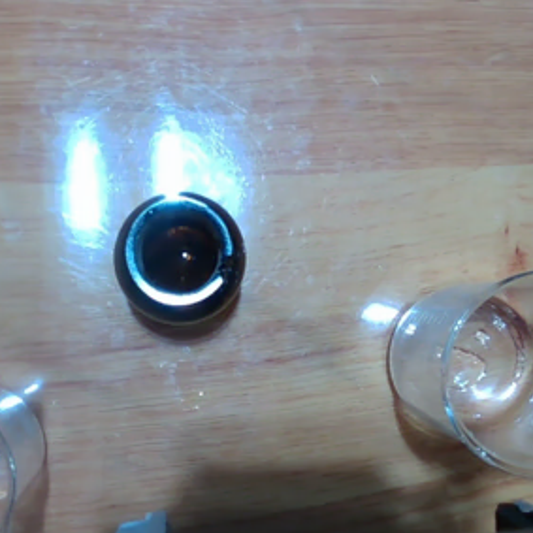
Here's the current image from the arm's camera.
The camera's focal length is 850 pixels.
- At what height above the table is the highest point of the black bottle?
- ~0.100 metres
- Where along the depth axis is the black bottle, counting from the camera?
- ~0.330 metres
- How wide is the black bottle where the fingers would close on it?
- ~0.051 metres
